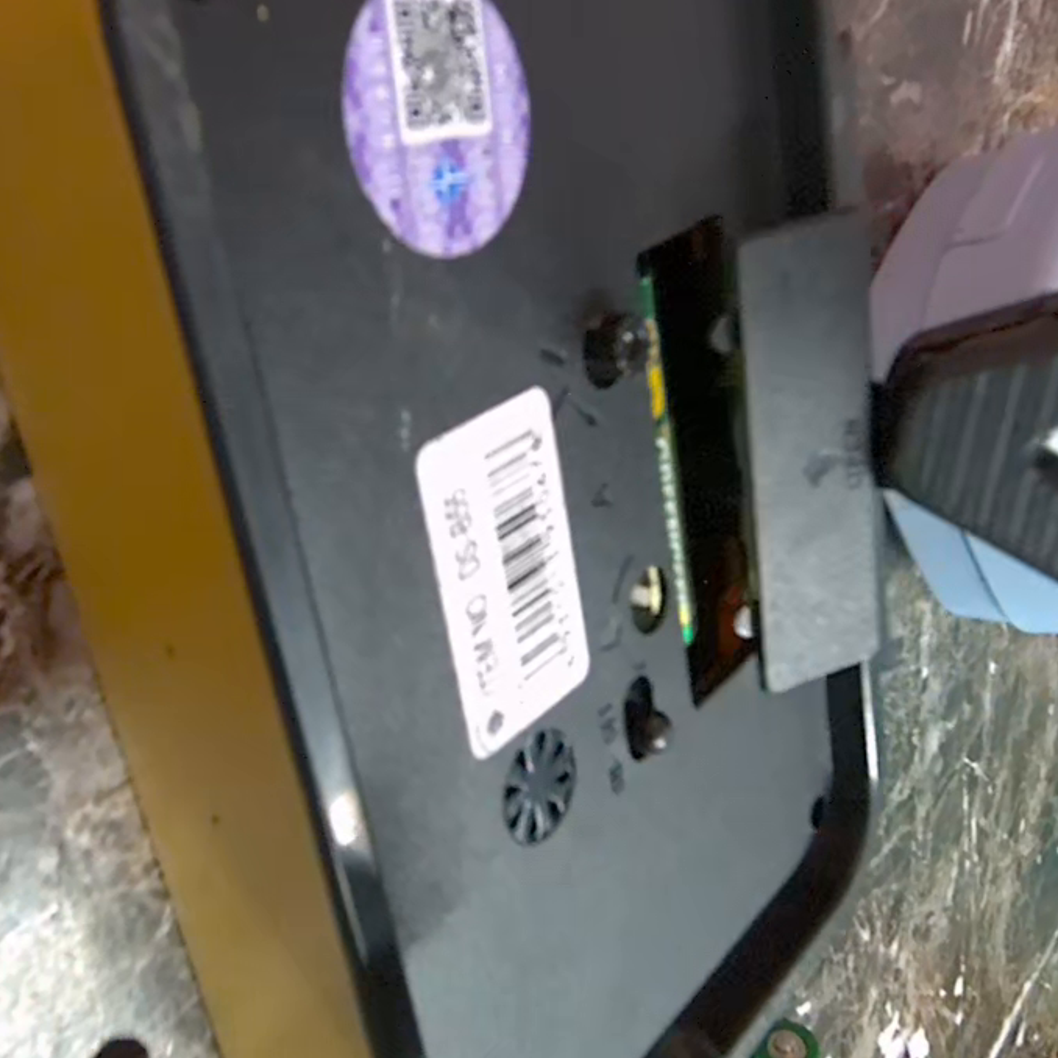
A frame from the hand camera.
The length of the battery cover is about 5.2 cm.
